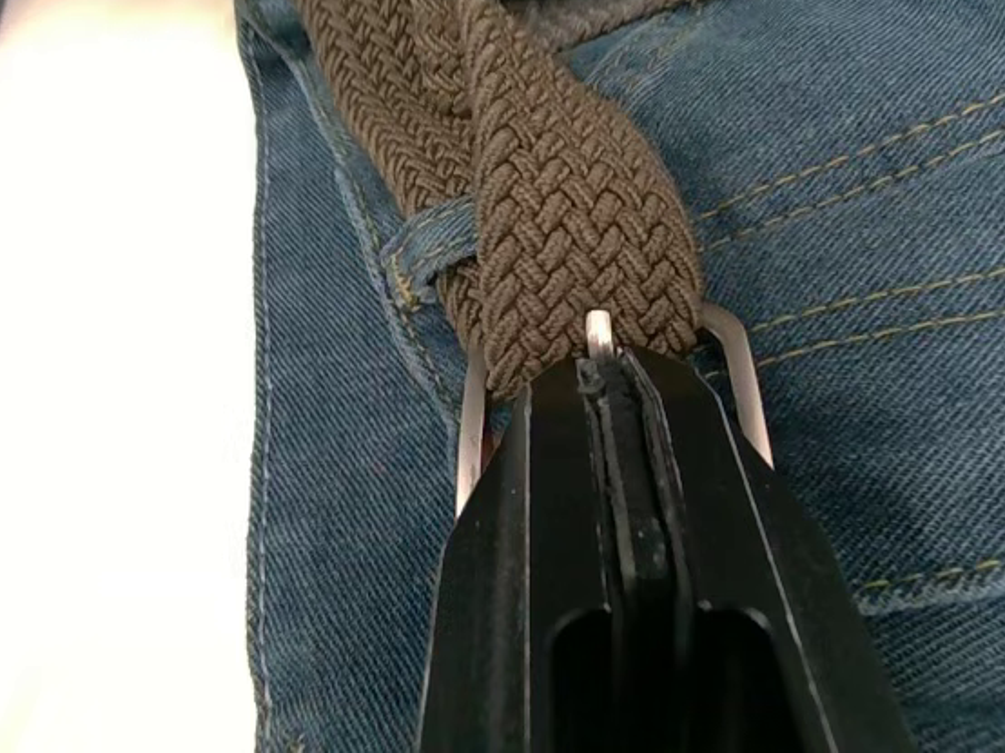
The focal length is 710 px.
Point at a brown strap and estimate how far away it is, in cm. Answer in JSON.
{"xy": [499, 117], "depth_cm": 10.6}
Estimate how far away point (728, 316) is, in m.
0.098
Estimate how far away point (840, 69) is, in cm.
12.2
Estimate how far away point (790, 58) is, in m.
0.125
